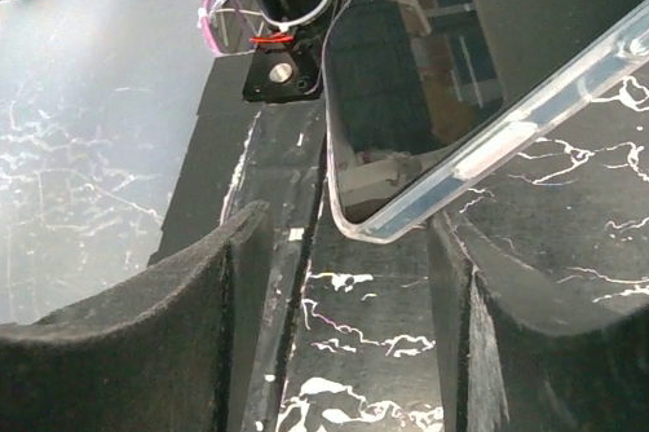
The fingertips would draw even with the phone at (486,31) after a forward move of 0.2 in.
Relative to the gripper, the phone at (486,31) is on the right.
